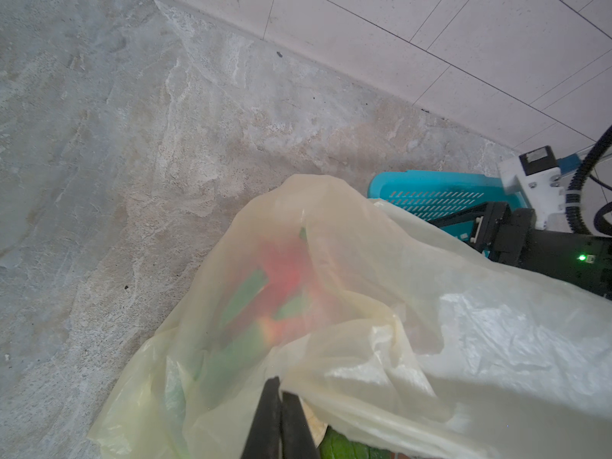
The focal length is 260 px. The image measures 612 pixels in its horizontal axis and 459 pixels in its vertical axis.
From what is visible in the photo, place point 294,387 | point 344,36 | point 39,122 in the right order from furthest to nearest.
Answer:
point 344,36
point 39,122
point 294,387

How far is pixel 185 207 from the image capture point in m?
0.274

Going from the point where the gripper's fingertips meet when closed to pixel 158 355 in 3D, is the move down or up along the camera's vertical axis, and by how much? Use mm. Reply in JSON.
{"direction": "down", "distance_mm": 55}

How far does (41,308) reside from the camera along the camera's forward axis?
7.69 inches

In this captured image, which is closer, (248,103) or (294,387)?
(294,387)

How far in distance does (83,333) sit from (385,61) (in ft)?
1.832

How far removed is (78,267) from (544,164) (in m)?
0.488

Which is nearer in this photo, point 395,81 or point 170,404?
point 170,404

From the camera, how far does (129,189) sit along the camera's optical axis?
0.835 ft

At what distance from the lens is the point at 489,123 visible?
59.8cm

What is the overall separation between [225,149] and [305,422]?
30.4 cm

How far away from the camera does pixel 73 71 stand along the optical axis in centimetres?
26.5

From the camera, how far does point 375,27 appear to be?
0.426 metres

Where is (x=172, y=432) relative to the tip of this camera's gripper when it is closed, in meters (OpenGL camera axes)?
(-0.101, -0.105, -0.104)

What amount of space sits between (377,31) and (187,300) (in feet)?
1.534

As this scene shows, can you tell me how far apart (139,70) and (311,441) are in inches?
15.35

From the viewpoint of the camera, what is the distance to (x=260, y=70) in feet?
1.250

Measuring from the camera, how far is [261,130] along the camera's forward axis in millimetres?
349

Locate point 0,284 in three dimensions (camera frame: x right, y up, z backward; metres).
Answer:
(-0.260, -0.043, -0.188)

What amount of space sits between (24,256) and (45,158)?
0.307ft

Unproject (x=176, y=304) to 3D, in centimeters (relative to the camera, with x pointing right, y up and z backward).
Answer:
(-13.0, -7.1, -24.2)

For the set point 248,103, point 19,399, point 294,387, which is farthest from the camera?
point 248,103

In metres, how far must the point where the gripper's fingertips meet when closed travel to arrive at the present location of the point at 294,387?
0.017

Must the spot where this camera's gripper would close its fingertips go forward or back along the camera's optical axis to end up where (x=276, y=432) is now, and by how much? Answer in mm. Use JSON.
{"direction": "back", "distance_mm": 28}

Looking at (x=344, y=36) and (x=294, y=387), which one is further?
(x=344, y=36)

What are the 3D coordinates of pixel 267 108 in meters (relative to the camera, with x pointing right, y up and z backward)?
(-0.057, 0.160, -0.365)

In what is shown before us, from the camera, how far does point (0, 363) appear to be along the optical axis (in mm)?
175
